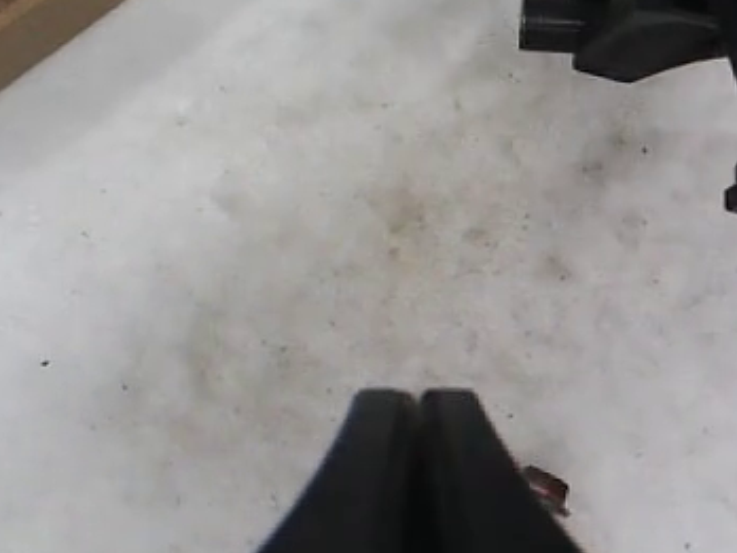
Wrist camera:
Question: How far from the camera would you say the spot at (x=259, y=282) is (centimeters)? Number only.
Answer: 34.7

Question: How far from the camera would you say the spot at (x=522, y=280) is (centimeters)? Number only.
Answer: 35.9

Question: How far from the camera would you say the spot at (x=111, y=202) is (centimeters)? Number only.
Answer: 34.6

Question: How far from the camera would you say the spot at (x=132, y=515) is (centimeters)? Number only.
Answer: 32.5

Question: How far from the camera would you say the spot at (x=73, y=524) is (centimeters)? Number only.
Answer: 32.3

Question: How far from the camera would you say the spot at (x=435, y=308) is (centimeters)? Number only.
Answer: 35.3

